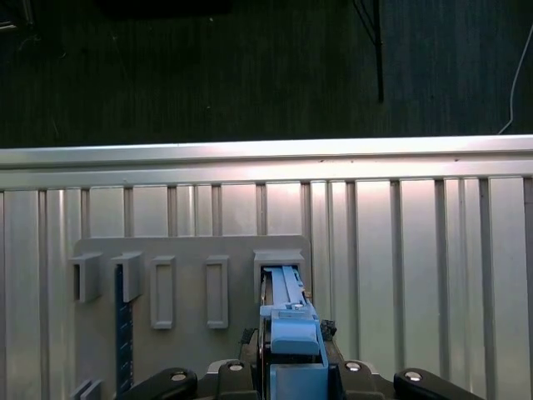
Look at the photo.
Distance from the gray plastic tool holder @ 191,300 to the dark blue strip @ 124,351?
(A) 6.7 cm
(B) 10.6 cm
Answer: A
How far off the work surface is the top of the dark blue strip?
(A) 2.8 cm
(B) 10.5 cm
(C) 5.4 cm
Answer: A
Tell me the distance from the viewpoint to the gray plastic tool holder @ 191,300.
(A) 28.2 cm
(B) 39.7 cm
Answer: A
